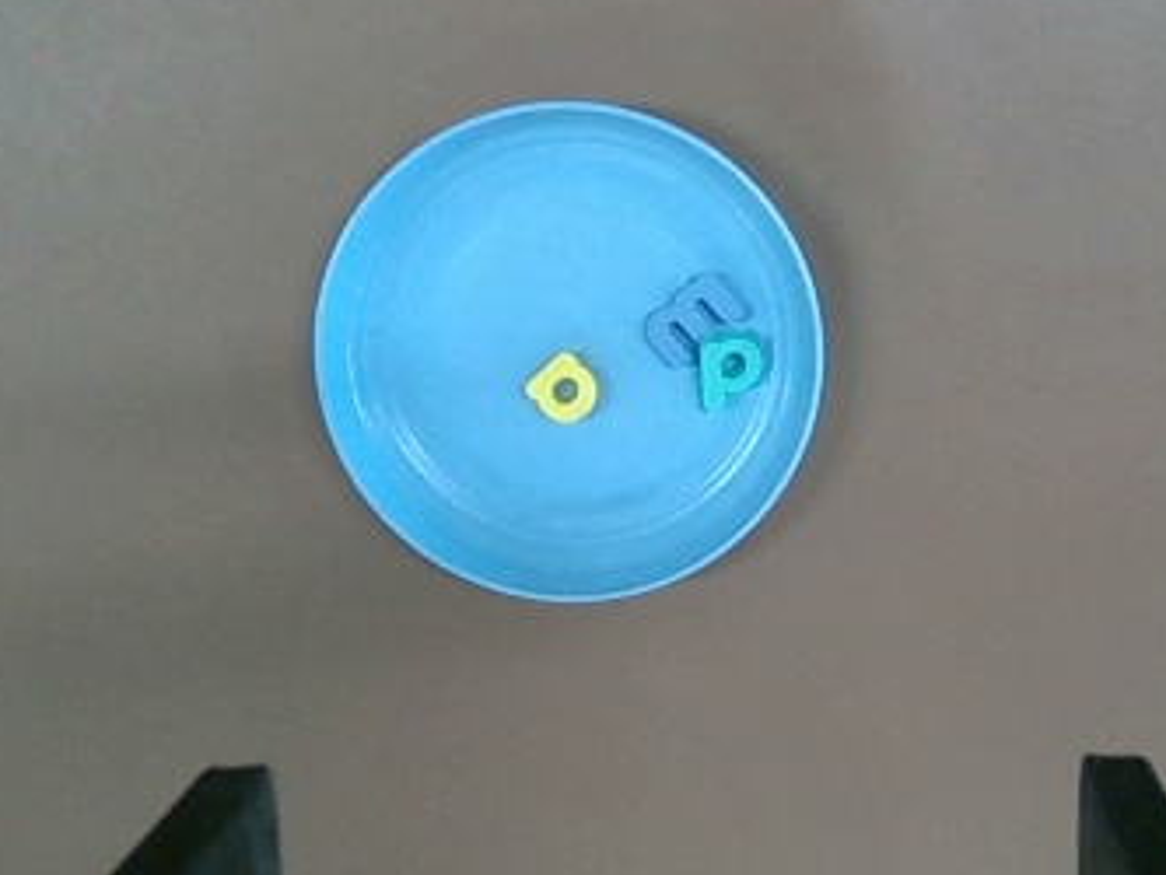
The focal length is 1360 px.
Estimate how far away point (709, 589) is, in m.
0.566
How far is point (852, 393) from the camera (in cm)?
55.6
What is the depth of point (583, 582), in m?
0.547
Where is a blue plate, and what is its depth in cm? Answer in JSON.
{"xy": [593, 232], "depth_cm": 54.2}
